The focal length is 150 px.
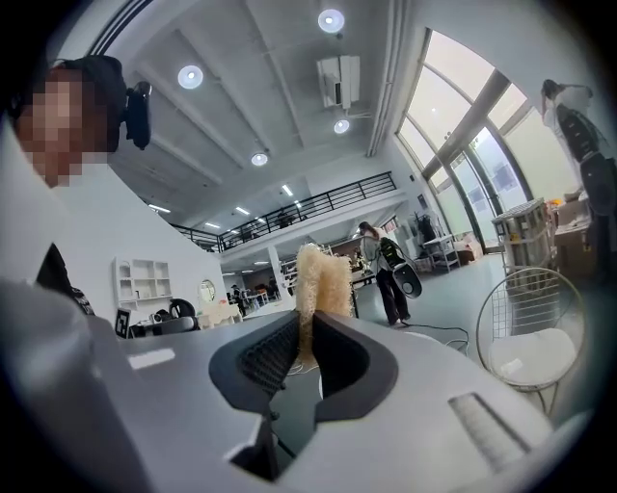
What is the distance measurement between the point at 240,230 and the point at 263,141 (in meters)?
3.82

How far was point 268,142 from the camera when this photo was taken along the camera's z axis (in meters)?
4.92

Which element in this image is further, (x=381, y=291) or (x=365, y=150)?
(x=365, y=150)

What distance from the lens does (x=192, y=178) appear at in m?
4.88

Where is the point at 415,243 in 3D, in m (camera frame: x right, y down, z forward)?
(3.554, 0.062, 4.177)

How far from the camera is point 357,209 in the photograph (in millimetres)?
4947

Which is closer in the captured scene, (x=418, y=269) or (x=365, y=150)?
(x=418, y=269)

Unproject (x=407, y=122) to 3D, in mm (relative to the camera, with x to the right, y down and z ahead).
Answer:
(3053, -3662, 3219)

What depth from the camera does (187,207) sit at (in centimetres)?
617.8

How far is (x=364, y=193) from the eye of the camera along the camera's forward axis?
5175 millimetres

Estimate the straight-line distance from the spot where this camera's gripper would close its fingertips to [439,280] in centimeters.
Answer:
357.1

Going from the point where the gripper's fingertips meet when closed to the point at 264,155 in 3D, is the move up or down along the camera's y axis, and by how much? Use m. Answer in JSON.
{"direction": "up", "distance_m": 2.874}

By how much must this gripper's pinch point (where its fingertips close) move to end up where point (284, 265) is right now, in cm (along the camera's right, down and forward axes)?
(-90.1, 88.2, 547.2)

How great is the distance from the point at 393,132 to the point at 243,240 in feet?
22.89

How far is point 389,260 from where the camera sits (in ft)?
5.61

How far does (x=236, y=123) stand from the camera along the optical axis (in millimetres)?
3839

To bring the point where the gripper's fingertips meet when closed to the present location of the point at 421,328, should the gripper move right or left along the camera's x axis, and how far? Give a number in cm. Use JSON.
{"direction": "right", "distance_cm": 134.3}

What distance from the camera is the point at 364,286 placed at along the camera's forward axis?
4.61m

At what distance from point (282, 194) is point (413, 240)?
5.92 m

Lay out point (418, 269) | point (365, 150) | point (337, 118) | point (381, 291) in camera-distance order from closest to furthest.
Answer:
point (381, 291)
point (418, 269)
point (337, 118)
point (365, 150)

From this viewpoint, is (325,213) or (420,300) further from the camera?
(325,213)

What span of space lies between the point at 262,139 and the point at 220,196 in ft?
10.79

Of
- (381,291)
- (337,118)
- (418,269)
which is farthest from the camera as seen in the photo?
(337,118)

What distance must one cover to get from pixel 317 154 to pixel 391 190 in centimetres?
327.6

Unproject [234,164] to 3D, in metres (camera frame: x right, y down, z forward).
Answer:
(-3.100, -3.261, 5.360)

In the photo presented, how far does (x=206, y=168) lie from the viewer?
4.92 meters

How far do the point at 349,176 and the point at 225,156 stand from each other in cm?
498.6
